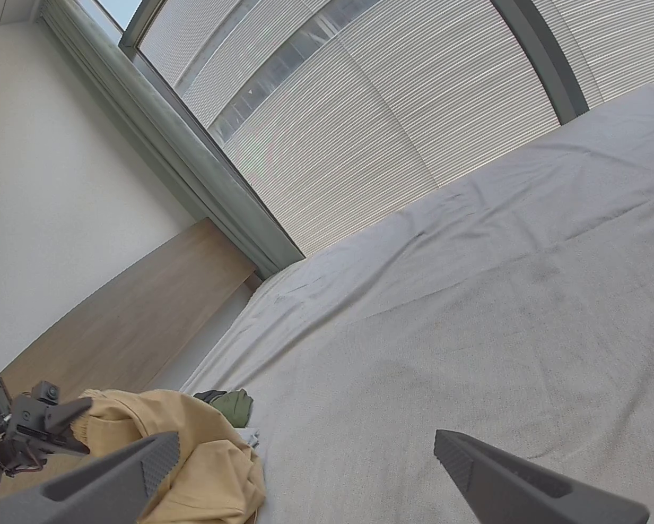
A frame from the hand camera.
Tell me the distance from the camera to the point at <418, 172>. Reply in plain English. The image puts the point at <418, 172> at a depth of 110.8 cm.
Which is the closer of the two, the point at <498, 318> or the point at <316, 181>? Reply in plain English. Looking at the point at <498, 318> and the point at <316, 181>, the camera sits closer to the point at <498, 318>.
Out of the point at <350, 150> and the point at <270, 212>, which is closer in? Reply in plain English. The nearer to the camera, of the point at <350, 150> and the point at <270, 212>, is the point at <350, 150>.
So how far away from us is the point at <167, 291> in this picture? Reply in plain English. The depth of the point at <167, 291> is 102.7 cm.
What is the distance between the camera and the point at <206, 178>? Reply in plain English. In camera coordinates, the point at <206, 178> has a depth of 122.4 cm.
Distance, the point at <350, 150> to the point at <206, 178>? Reply in plain English. Measured in 3D, the distance from the point at <350, 150> to the point at <206, 178> is 67.5 cm.
